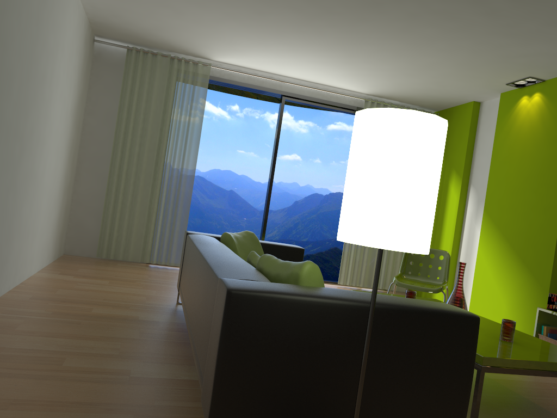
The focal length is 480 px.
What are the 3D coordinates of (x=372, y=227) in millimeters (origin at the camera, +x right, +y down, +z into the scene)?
(265, 53, 1356)

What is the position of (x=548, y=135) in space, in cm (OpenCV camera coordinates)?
(270, -73, 484)

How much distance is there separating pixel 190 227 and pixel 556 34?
969 centimetres

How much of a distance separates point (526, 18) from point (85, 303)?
399cm

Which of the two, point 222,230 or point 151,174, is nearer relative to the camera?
point 151,174

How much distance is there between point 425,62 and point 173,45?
2857 mm

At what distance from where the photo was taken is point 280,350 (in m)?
1.67

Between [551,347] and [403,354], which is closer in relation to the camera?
[403,354]

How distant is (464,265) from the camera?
3.22 metres

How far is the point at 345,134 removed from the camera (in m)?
12.7

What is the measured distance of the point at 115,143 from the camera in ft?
19.1

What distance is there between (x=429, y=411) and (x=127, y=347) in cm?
173

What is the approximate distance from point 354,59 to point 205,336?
13.1 feet

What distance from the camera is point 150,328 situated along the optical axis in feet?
10.6

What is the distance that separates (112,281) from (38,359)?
2277mm

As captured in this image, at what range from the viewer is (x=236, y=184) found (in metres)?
12.6

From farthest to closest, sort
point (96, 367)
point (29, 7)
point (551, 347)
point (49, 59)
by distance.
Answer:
point (49, 59)
point (29, 7)
point (551, 347)
point (96, 367)

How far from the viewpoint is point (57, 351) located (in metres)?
2.56

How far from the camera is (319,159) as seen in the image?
1272cm

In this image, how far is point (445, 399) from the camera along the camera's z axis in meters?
1.84

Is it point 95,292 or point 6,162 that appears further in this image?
point 95,292

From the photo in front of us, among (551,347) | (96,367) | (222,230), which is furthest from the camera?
(222,230)

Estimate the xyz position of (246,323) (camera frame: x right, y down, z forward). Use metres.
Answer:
(-0.11, 0.39, 1.64)
